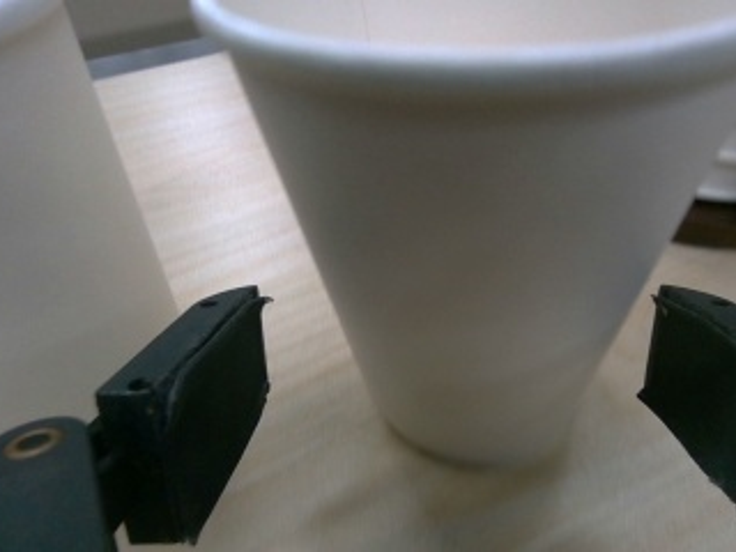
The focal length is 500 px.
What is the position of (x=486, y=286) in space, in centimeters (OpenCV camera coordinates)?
(1.7, 0.2, 7.2)

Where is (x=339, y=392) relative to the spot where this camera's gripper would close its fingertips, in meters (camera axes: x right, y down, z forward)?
(-0.029, 0.027, 0.036)

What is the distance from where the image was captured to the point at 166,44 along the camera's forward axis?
4.592 feet

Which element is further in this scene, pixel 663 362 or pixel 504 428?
pixel 504 428

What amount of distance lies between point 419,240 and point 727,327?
0.160ft

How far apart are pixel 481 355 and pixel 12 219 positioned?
0.085 m

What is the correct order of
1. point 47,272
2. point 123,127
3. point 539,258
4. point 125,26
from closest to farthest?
point 539,258
point 47,272
point 123,127
point 125,26

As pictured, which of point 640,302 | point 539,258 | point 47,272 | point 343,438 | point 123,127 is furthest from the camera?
point 123,127

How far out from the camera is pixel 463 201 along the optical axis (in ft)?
0.197

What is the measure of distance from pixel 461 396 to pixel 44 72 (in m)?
0.094

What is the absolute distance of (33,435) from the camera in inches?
2.57

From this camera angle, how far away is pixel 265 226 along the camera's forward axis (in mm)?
211

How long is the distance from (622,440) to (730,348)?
68 mm

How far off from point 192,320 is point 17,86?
4.6 centimetres

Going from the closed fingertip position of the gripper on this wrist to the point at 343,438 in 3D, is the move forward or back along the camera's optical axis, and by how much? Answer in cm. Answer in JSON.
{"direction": "forward", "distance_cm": 2.5}

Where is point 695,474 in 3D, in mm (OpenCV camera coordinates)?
(82, 50, 116)

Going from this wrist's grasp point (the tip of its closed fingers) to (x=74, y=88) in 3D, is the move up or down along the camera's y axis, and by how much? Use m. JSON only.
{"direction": "up", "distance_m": 0.043}

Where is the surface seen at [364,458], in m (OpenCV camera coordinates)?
(-0.001, 0.048, 0.132)

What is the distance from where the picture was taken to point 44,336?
0.109m

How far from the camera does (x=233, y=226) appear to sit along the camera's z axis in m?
0.214

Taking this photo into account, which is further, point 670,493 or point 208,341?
point 670,493

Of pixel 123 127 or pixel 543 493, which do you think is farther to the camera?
pixel 123 127

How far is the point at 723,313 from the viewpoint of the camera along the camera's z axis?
7.4 cm

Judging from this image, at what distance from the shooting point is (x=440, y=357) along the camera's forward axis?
3.53 inches

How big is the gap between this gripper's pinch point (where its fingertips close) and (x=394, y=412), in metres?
0.032

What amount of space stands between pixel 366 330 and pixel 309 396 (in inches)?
2.38

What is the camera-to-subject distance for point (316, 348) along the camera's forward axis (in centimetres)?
16.1
